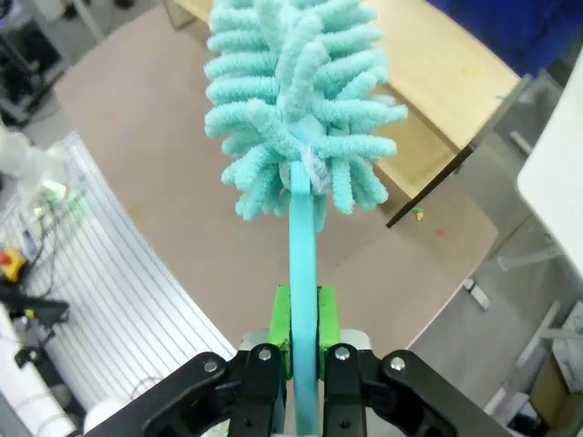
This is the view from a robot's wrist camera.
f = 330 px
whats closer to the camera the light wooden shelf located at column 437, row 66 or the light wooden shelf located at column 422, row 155 The light wooden shelf located at column 437, row 66.
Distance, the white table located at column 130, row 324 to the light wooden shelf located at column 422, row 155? 776 millimetres.
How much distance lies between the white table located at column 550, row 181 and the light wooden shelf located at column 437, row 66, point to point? 604 millimetres.
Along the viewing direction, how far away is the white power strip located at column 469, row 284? 1420 millimetres.
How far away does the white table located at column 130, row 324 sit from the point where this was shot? 755 millimetres.
